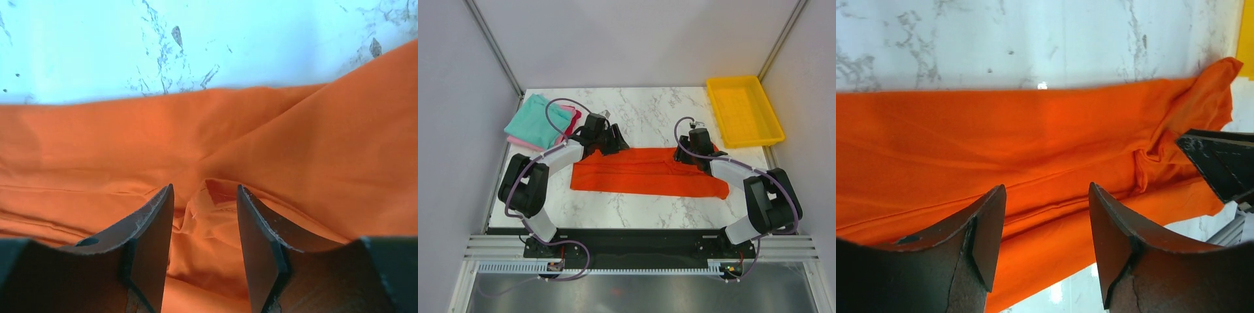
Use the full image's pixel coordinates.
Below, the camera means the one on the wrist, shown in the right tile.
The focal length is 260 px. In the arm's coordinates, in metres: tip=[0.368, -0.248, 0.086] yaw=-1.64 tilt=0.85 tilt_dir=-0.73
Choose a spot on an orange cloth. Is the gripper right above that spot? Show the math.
Orange cloth: pixel (1000, 144)
Spot straight below the gripper: (996, 163)
Gap right in the image ≈ 0.004 m
Gap up in the image ≈ 0.015 m
Image right, in the arm's axes = (cos(yaw), sin(yaw)) = (cos(-1.64), sin(-1.64)) = (-0.069, -0.998)
Image up, in the arm's axes = (-sin(yaw), cos(yaw)) = (0.998, -0.069)
Move = gap right * image right + gap up * image up = 0.004 * (-0.069, -0.998) + 0.015 * (0.998, -0.069) = (0.015, -0.005) m
Goal = tip + move = (0.368, -0.248) + (0.015, -0.005) = (0.383, -0.253) m
Length of the move = sqrt(0.015^2 + (-0.005)^2) = 0.016 m
Lined up (within 0.02 m)? 0.016 < 0.02, so yes
